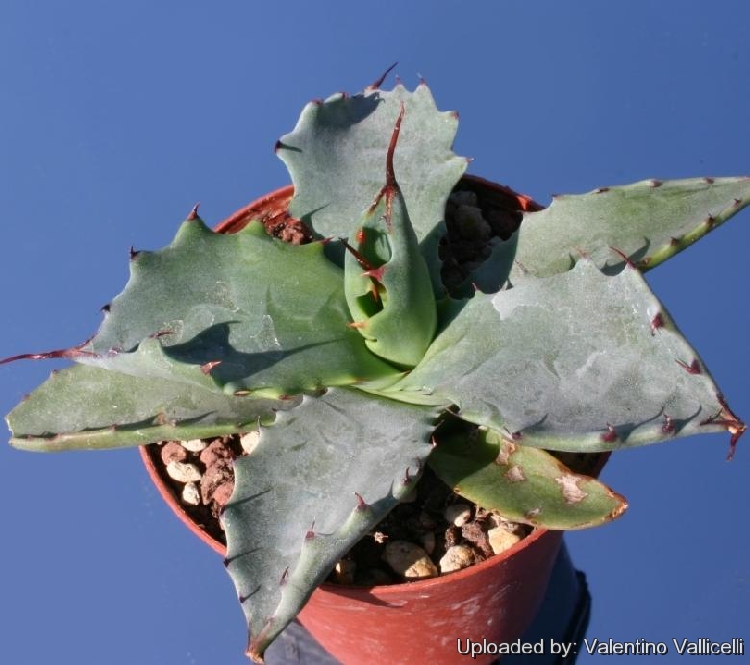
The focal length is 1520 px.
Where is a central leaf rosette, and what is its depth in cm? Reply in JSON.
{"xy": [390, 276], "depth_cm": 28.8}
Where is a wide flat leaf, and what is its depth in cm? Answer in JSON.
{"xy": [569, 364], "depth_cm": 28.4}
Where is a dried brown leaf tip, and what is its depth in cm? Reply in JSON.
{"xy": [728, 424], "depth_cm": 26.1}
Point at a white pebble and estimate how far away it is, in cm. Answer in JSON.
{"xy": [409, 560], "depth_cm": 32.1}
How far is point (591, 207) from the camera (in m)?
0.320
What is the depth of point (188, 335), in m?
0.297
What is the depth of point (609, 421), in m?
0.272
